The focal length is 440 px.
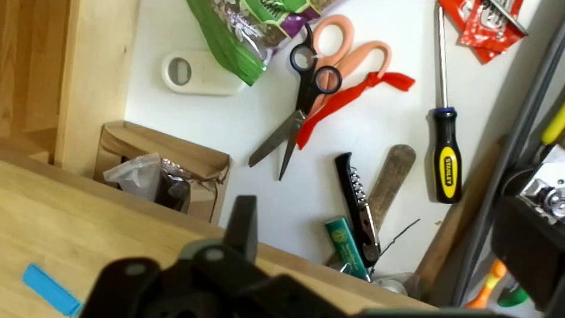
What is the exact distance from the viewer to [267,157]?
0.505 meters

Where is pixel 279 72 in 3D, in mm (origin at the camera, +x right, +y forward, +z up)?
(-3, 481, 94)

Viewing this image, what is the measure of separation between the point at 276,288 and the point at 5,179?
0.354 m

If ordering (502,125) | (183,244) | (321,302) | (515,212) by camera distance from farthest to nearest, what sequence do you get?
(502,125), (183,244), (515,212), (321,302)

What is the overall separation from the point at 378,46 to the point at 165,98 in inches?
9.95

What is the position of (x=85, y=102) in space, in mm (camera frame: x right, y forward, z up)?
(-208, 472, 60)

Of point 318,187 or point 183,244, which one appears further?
point 318,187

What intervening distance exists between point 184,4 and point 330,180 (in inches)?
10.04

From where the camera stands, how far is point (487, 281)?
1.414ft

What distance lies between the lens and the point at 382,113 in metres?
0.460

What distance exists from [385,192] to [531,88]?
0.171 metres

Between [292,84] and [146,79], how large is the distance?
179mm

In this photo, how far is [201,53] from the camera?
0.499m

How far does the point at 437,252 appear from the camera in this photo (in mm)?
465

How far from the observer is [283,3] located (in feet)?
1.380

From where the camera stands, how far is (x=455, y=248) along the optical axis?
44.8cm

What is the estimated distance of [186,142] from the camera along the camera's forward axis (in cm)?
52.8

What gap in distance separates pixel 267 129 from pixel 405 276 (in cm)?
22.6

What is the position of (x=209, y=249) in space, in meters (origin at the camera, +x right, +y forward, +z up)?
(-0.019, 0.115, -0.024)

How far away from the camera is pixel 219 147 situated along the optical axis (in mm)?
520

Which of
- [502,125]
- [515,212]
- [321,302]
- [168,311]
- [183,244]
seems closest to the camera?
[321,302]

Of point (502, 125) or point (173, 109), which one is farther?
point (173, 109)

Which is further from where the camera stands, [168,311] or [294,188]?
[294,188]
